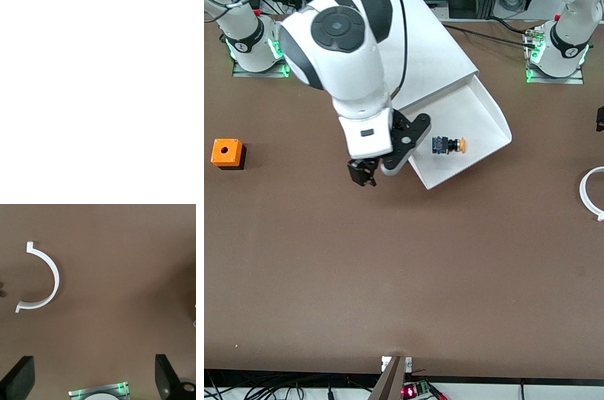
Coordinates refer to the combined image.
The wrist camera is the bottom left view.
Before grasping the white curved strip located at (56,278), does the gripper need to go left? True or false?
true

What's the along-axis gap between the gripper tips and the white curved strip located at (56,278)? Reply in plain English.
The approach-axis offset between the TCP and the white curved strip located at (56,278) is 368 mm.

